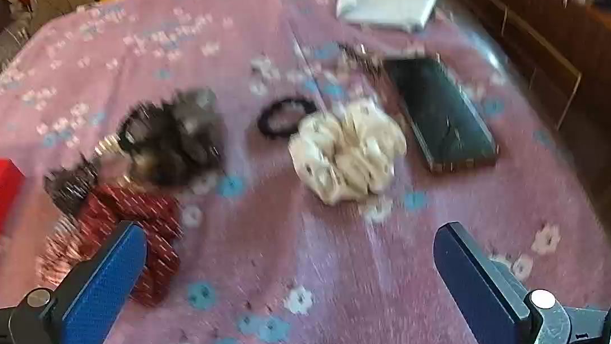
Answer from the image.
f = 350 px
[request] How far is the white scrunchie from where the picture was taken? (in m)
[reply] 0.27 m
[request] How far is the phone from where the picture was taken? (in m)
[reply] 0.29 m
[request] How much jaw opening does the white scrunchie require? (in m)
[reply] 0.09 m
